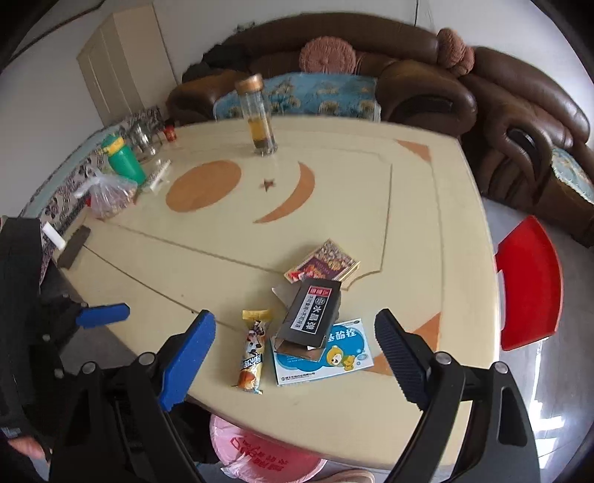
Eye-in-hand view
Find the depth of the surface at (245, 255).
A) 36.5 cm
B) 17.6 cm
A)

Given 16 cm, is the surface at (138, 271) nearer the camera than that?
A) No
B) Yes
A)

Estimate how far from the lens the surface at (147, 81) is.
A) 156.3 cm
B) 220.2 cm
A)

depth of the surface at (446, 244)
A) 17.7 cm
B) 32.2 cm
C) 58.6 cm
B)

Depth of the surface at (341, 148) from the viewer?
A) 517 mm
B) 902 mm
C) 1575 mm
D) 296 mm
A)

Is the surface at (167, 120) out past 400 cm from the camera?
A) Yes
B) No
B)

